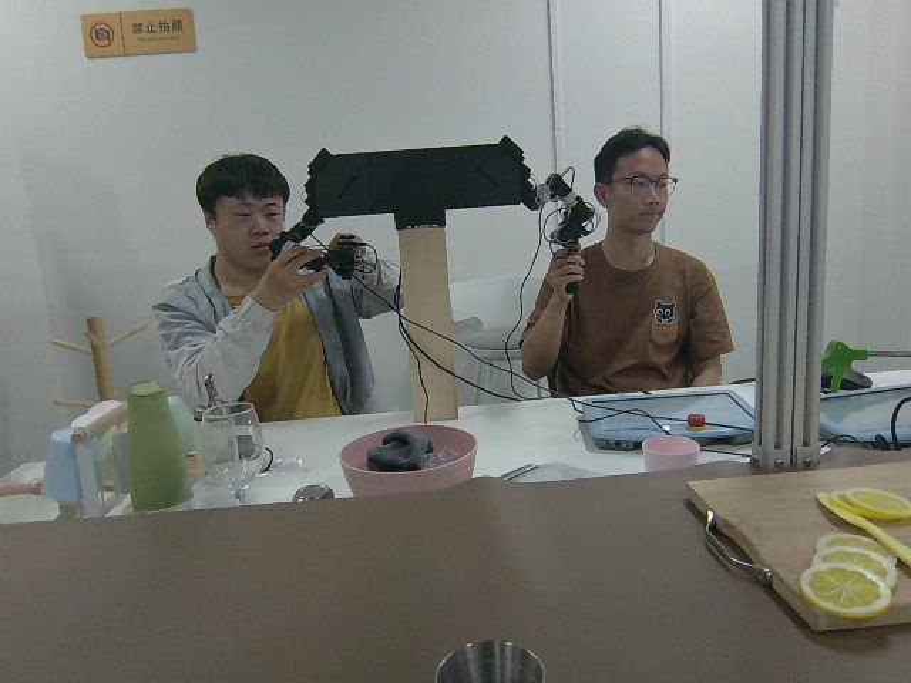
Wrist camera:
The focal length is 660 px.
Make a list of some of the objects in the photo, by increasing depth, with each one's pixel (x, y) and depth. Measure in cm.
- lemon slice: [837, 589]; 47.9 cm
- lemon slice: [870, 561]; 50.8 cm
- yellow knife: [894, 545]; 52.6 cm
- lemon slice: [840, 539]; 55.0 cm
- lemon slice: [870, 503]; 59.6 cm
- wooden cutting board: [776, 520]; 60.0 cm
- green cup: [160, 478]; 79.8 cm
- clear wine glass: [232, 451]; 84.0 cm
- pink bowl: [360, 480]; 85.4 cm
- light blue cup: [61, 483]; 87.8 cm
- light blue cup: [120, 438]; 88.4 cm
- gray cloth: [400, 450]; 90.6 cm
- pink cup: [661, 453]; 93.2 cm
- blue tray: [860, 416]; 112.7 cm
- blue tray: [614, 421]; 117.8 cm
- gray cloth: [201, 333]; 139.6 cm

